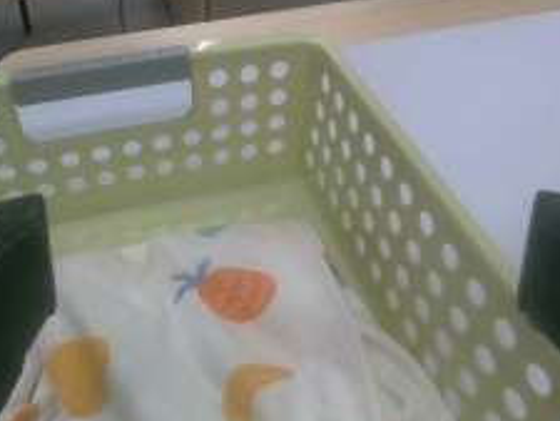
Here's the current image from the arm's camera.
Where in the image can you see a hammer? No hammer in view, so I can't say.
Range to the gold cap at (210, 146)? I don't see the gold cap anywhere in the frame.
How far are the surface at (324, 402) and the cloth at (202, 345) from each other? about 1.9 inches
